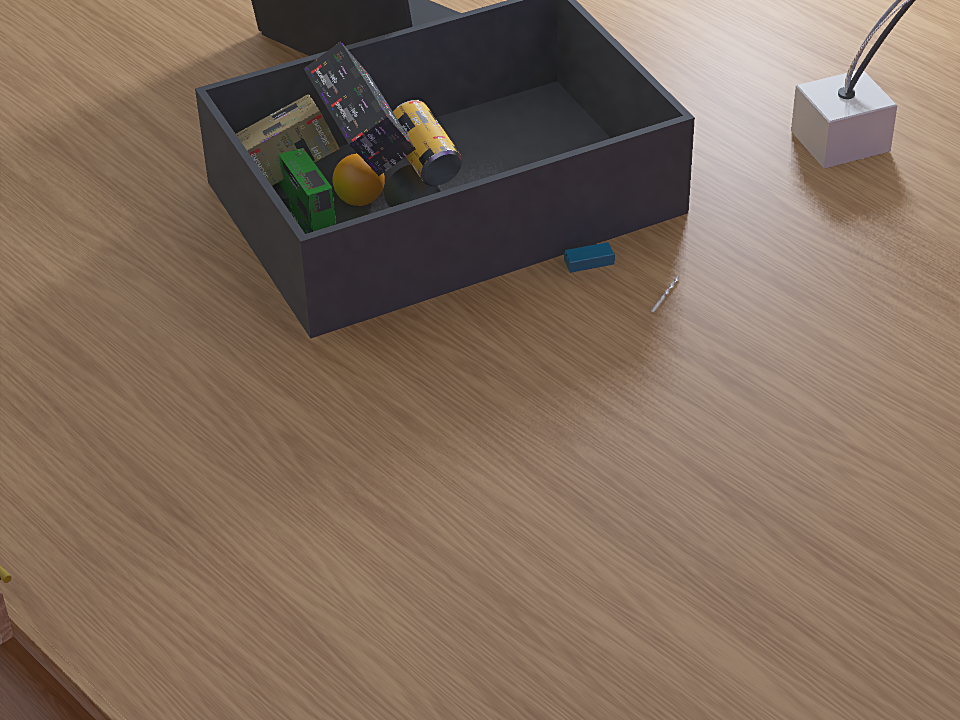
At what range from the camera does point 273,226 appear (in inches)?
105.70

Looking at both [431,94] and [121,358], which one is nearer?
[121,358]

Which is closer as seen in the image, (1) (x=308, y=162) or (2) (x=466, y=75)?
(1) (x=308, y=162)

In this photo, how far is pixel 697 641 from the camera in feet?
7.500

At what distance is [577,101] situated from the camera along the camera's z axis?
3092 millimetres

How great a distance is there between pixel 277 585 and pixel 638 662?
17.45 inches

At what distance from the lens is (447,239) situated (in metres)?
2.697

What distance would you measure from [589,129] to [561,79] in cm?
12.7

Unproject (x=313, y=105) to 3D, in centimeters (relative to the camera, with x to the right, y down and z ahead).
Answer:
(-24.2, -37.0, 285.8)

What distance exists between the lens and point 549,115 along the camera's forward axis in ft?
10.071

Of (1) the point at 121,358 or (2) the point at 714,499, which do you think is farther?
(1) the point at 121,358

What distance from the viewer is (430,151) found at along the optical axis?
278.3 cm

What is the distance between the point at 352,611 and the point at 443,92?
1015mm

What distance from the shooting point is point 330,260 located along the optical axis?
8.608 feet

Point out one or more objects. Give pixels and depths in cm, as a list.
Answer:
- block (589,257): 278.1 cm
- can (428,144): 279.0 cm

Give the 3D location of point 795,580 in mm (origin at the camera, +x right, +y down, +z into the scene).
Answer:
(377, 264, 2353)

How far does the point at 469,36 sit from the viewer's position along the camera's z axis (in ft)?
9.855

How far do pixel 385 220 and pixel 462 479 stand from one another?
37.8cm
